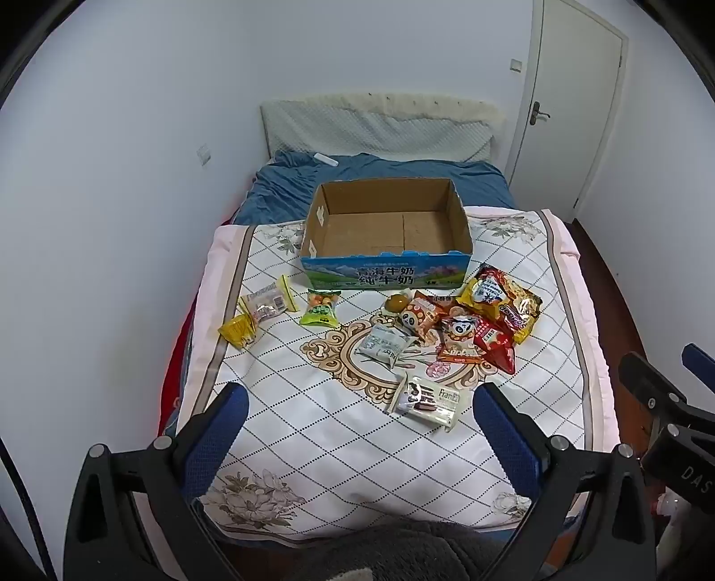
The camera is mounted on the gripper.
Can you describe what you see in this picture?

I see a bed with a patterned cover in a white-walled room, with an open cardboard box and assorted snack packets on it, and dark gripper fingers in the foreground.

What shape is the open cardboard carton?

The carton is rectangular.

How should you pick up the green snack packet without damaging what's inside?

Grip its edge gently, without squeezing.

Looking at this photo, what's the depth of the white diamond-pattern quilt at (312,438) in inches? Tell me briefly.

The white diamond-pattern quilt at (312,438) sits about 14.1 inches away.

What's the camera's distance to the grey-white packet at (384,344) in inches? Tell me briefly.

About 18.6 inches.

